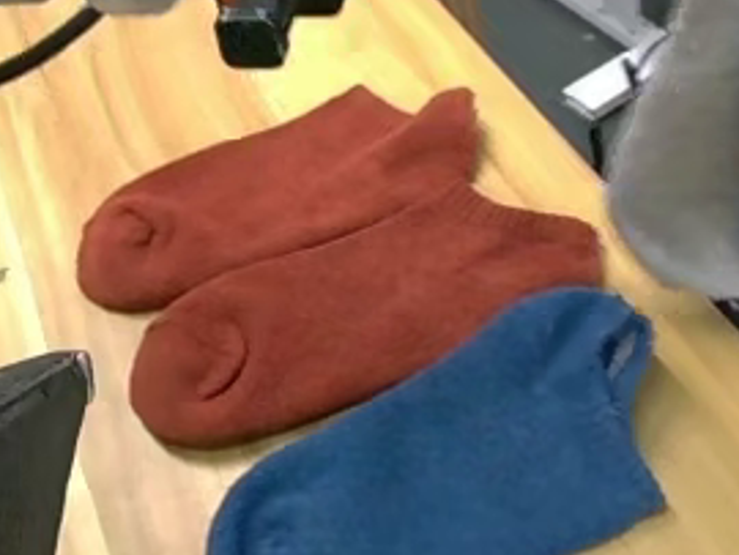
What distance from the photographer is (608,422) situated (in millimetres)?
358

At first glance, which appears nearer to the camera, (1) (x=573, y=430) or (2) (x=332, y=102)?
(1) (x=573, y=430)

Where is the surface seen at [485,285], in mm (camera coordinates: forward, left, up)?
(414, -45, -3)

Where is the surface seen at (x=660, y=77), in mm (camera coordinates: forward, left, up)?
(306, -83, 57)

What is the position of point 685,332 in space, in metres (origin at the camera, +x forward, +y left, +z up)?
(0.392, -0.116, -0.020)

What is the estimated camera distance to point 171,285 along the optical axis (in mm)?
456

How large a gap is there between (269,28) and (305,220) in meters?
0.268

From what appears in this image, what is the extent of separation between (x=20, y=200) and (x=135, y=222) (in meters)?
0.086

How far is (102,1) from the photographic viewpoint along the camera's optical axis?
8.61 inches

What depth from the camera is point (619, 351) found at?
1.205 feet

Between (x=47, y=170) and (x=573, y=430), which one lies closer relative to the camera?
(x=573, y=430)

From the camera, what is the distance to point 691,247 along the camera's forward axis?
0.338 meters

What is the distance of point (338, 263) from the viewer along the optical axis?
0.443 m

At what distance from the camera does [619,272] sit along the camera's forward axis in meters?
0.415

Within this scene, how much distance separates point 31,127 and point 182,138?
0.301 feet

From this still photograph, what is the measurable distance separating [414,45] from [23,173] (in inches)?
8.17

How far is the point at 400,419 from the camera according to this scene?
38.0cm

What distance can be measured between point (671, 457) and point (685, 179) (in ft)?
0.324

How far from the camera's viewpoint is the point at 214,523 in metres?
0.361

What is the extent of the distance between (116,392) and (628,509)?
0.208m
